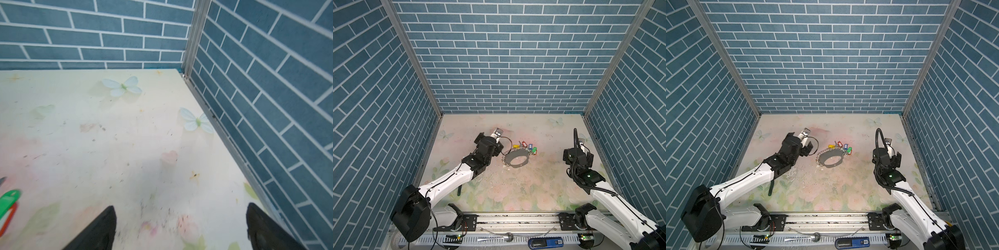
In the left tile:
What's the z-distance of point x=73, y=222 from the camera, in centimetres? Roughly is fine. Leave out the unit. 22
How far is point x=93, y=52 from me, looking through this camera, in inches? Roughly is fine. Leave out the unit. 18
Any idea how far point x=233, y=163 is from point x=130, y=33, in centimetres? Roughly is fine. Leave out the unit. 46
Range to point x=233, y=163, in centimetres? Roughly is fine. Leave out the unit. 33
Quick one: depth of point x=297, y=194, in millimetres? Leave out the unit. 273
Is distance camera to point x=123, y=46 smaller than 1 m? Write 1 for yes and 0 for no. 1
